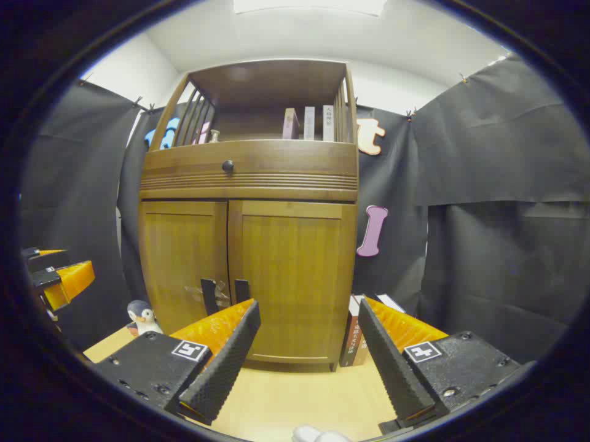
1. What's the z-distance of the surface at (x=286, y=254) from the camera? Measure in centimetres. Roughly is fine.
42 centimetres
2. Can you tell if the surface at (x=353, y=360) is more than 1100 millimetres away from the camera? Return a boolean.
false
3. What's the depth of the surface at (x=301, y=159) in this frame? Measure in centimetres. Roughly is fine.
41 centimetres
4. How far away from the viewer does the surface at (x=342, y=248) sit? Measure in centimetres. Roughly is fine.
41 centimetres
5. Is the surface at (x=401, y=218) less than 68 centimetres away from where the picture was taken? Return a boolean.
false
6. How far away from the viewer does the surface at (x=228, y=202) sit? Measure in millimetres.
418 millimetres
